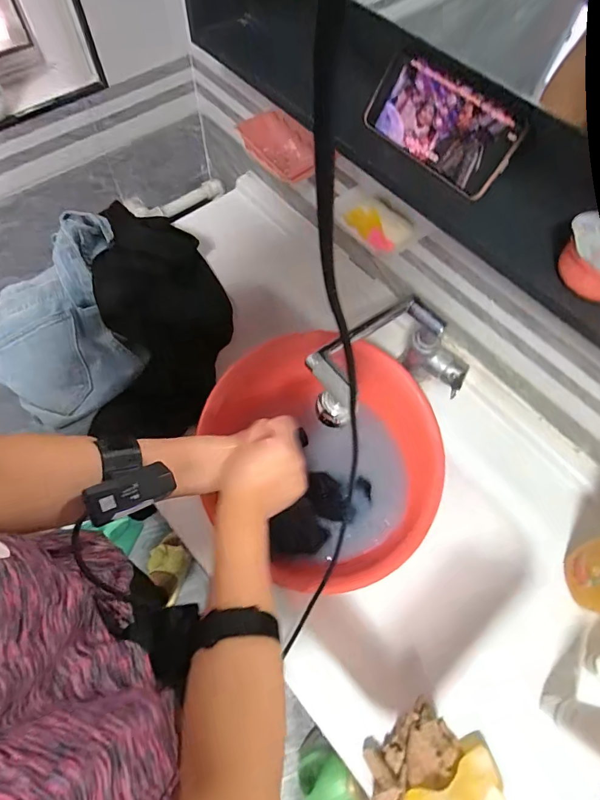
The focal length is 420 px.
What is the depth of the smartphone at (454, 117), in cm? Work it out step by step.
Opposite edges: (382, 77), (507, 166)
Real size across the view ≈ 15.9 cm
Size in pixels = √((507 - 382)² + (166 - 77)²) = 153 px
Depth = focal length · real size / size in pixels = 420 · 15.9 / 153 = 43.6 cm
